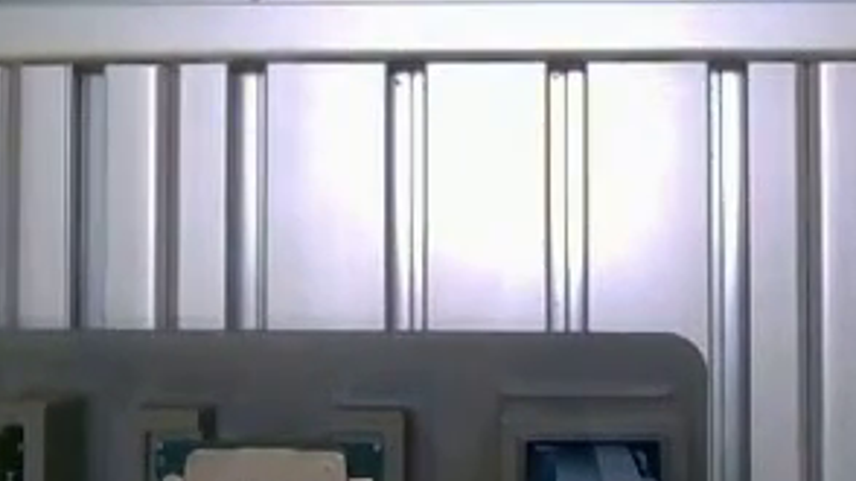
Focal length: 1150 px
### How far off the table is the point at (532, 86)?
Its height is 0.0 centimetres.

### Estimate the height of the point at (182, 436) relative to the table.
Its height is 1.5 centimetres.

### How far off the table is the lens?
The camera is at 28.0 centimetres.

